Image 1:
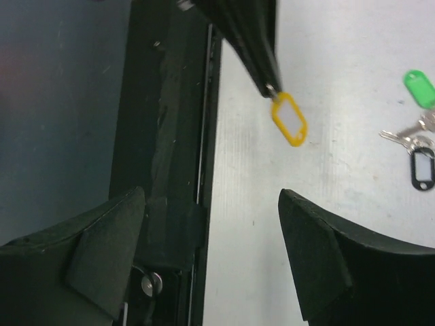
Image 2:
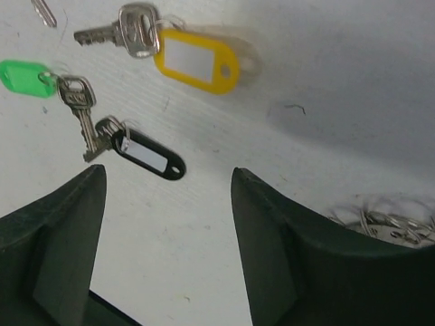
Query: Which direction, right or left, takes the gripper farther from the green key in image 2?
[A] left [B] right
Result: B
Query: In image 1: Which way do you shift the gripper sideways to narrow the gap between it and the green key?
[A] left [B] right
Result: B
